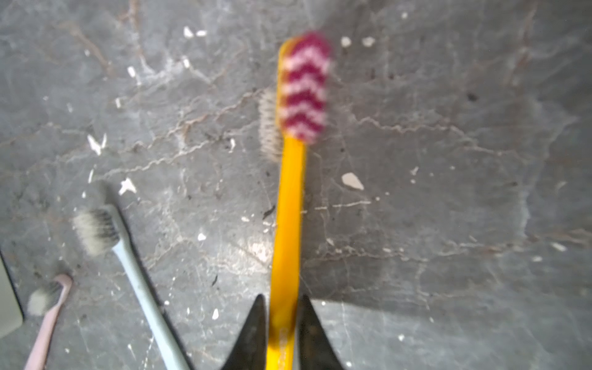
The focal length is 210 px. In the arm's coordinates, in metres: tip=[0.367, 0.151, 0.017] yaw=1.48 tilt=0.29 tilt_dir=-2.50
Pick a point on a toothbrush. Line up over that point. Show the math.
Toothbrush: at (101, 230)
Going straight down, the gripper lands at: (286, 303)
Offset right in the picture ≈ -0.098 m
Offset up in the picture ≈ 0.024 m
Picture right, in the arm's axes = (cos(yaw), sin(yaw)) = (cos(1.48), sin(1.48)) = (0.091, 0.996)
Picture up, in the arm's axes = (-sin(yaw), cos(yaw)) = (-0.996, 0.091)
Move = offset right · picture right + offset up · picture up = -0.098 · (0.091, 0.996) + 0.024 · (-0.996, 0.091) = (-0.033, -0.095) m
Target = tip + move = (0.367, 0.151) + (-0.033, -0.095) = (0.334, 0.056) m
Distance to move = √((-0.033)² + (-0.095)²) = 0.101 m
Lined up before the move (within 0.02 m)? 0.101 ≥ 0.02, so no
